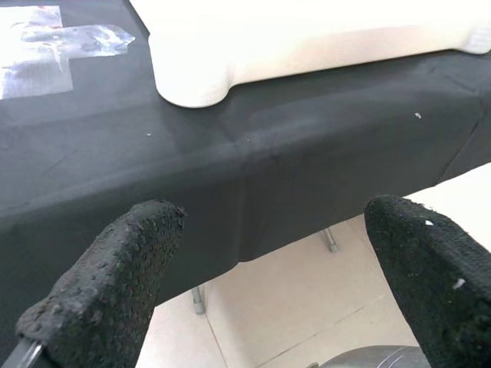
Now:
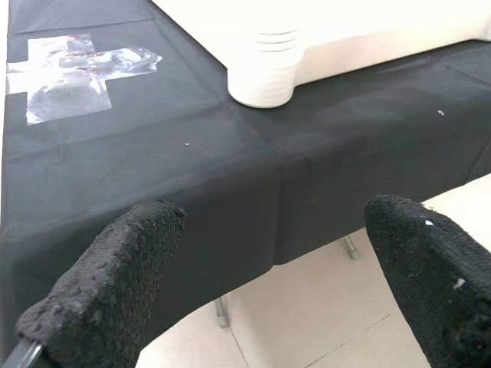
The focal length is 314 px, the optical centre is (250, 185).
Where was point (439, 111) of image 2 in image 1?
[416, 114]
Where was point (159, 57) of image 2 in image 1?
[132, 38]
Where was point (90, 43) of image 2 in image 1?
[58, 16]
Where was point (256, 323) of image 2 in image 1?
[232, 311]
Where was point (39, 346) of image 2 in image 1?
on the gripper
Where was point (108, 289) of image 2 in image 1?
on the gripper
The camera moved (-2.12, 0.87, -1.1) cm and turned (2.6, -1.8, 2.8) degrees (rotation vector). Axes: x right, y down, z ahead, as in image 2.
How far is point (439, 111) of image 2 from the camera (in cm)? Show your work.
In image 1: (416, 114)
Lens distortion: small
With the camera's turn undone = (416, 114) rotated by (-2.6, 1.8, -2.8) degrees = (424, 119)
Parallax in x = 424 - 439 = -15 px
Pixels from centre = 424 - 250 = 174 px
Depth = (focal length * move right - pixels from centre * move ahead) / parallax = (314 * (-2.12) - 174 * (-1.1)) / (-15) = (-665.68 - (-191.4)) / (-15) = -474.28 / (-15) = 31.6 cm
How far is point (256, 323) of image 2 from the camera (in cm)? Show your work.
In image 1: (232, 311)
Lens distortion: small
With the camera's turn undone = (232, 311) rotated by (-2.6, 1.8, -2.8) degrees = (248, 328)
Parallax in x = 248 - 256 = -8 px, too small to triangulate
Depth by eye ≈ 83.1 cm
